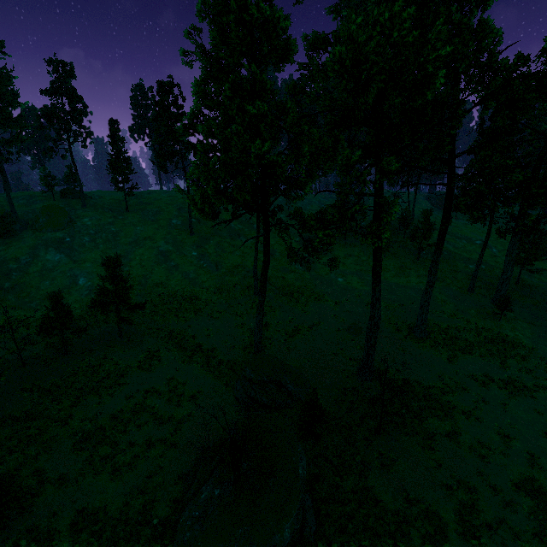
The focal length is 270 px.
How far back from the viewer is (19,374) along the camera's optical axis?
2178 cm

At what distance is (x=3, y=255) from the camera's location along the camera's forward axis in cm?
3775

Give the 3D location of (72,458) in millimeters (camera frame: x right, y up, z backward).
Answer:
(-12315, -11322, -16734)

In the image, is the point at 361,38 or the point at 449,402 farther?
the point at 449,402

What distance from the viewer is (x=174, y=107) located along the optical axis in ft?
140

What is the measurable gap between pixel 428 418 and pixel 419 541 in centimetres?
821

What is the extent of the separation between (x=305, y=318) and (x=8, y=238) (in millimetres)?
45785

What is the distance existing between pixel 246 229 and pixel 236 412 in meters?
40.9

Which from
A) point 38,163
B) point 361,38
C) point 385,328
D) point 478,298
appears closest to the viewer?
point 361,38

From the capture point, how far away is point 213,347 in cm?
2786

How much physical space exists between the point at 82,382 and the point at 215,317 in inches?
563

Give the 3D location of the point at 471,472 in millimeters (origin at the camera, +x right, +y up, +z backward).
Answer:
(11524, -11574, -15930)

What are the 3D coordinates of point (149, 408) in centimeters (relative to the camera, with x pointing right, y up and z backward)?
(-910, -998, -2016)

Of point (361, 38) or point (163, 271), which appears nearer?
point (361, 38)

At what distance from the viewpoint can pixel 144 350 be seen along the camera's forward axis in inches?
1044

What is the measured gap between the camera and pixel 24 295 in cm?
3244

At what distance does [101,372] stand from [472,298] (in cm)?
4423

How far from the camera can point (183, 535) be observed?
12.9 meters

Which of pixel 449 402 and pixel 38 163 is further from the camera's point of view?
pixel 38 163

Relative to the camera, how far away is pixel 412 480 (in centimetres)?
1551

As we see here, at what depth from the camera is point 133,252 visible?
4403cm

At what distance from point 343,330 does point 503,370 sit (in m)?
14.6

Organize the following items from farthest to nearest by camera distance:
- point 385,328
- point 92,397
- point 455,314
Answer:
point 455,314 > point 385,328 > point 92,397
